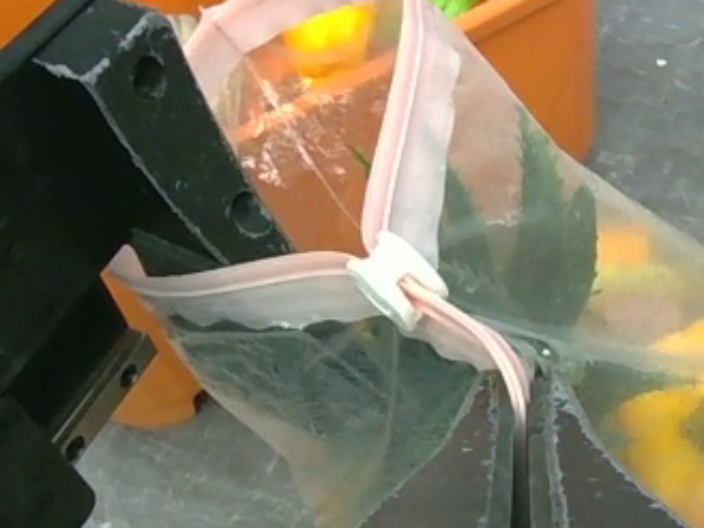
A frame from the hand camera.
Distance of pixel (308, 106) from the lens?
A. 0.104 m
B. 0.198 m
B. 0.198 m

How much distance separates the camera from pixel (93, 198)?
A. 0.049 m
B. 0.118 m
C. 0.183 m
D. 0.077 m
C. 0.183 m

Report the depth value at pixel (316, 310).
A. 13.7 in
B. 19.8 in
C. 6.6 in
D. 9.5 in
C. 6.6 in

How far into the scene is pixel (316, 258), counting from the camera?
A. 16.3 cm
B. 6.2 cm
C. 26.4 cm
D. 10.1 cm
A. 16.3 cm

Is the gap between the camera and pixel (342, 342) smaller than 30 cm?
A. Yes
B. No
A. Yes

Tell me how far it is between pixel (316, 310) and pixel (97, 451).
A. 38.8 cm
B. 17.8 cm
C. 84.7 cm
A. 38.8 cm

